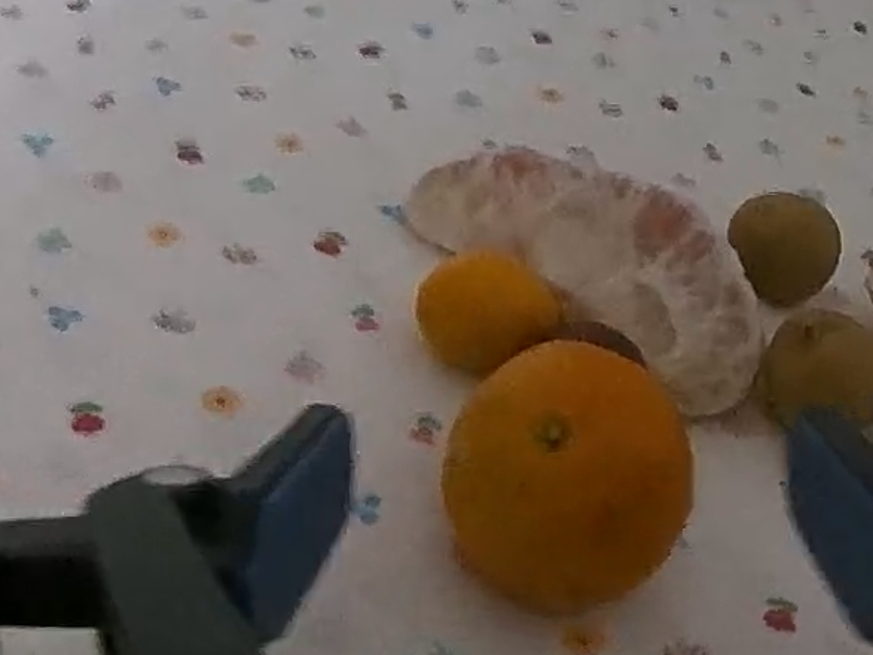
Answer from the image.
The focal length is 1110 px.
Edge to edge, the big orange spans 1.6 inches.
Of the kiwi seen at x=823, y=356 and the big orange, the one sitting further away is the kiwi.
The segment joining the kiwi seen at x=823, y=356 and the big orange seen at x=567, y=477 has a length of 3.0 inches.
